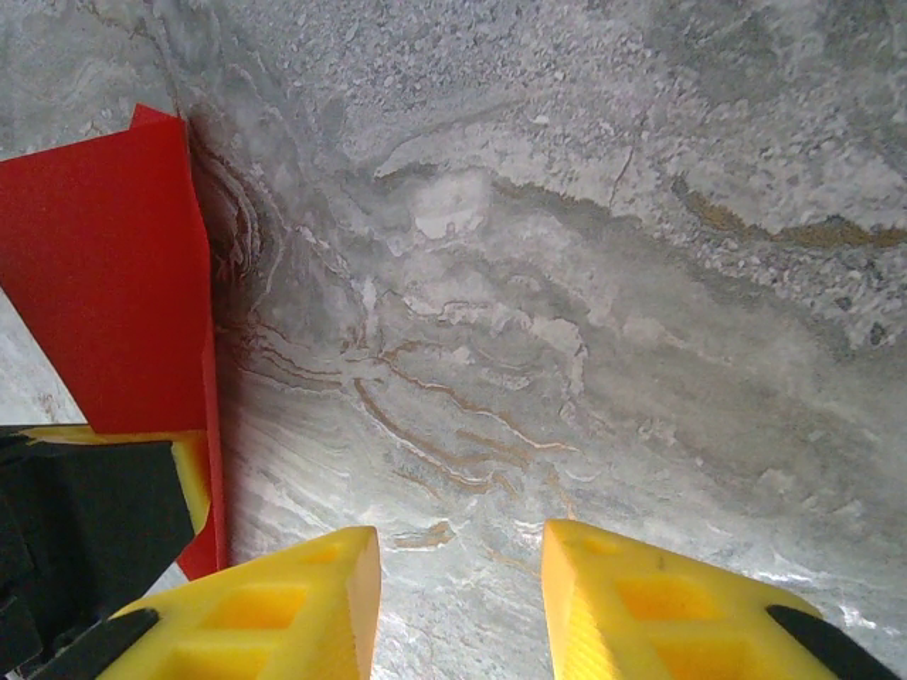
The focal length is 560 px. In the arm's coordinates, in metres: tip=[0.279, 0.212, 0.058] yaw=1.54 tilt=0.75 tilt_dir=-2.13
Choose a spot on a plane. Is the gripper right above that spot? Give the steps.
Plane: at (106, 298)
Spot straight below the gripper: (578, 479)
Error right in the picture ≈ -0.156 m
Error up in the picture ≈ 0.044 m
Picture right, in the arm's axes = (cos(yaw), sin(yaw)) = (cos(1.54), sin(1.54)) = (0.031, 1.000)
Picture up, in the arm's axes = (-sin(yaw), cos(yaw)) = (-1.000, 0.031)
Move = error right · picture right + error up · picture up = -0.156 · (0.031, 1.000) + 0.044 · (-1.000, 0.031) = (-0.049, -0.155) m
Goal = tip + move = (0.279, 0.212) + (-0.049, -0.155) = (0.230, 0.057) m
Distance to move = √((-0.049)² + (-0.155)²) = 0.163 m
Lined up (within 0.02 m)? 0.163 ≥ 0.02, so no
